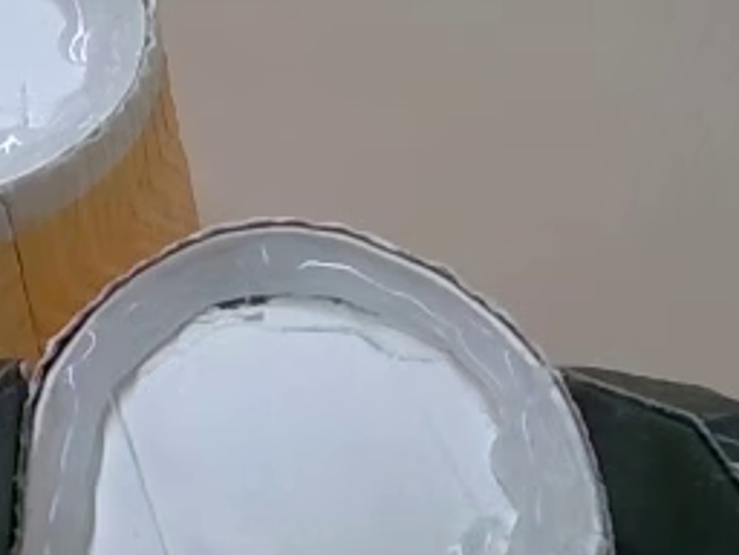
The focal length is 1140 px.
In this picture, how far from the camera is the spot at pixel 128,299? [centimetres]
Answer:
10.4 cm
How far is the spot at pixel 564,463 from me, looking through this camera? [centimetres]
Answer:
9.4 cm
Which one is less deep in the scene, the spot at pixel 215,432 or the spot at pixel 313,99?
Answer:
the spot at pixel 215,432
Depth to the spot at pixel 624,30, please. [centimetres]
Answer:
27.7 cm
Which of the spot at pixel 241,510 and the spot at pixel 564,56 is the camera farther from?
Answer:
the spot at pixel 564,56
